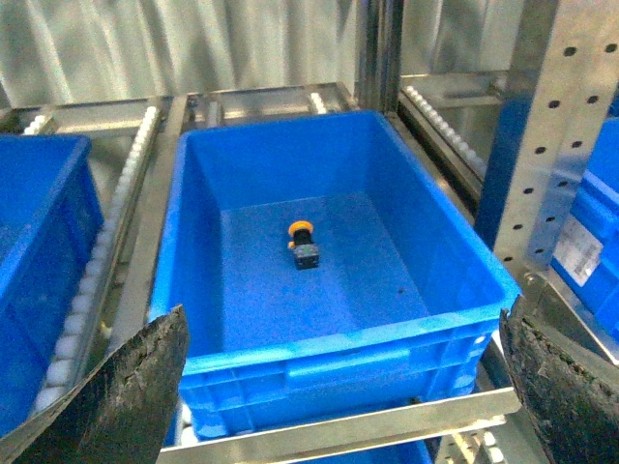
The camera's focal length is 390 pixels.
the perforated steel post located at column 542, row 127 horizontal offset from tool tip ... 21.4 cm to the right
the perforated steel post located at column 542, row 127 forward distance from tips along the approach axis ... 29.4 cm
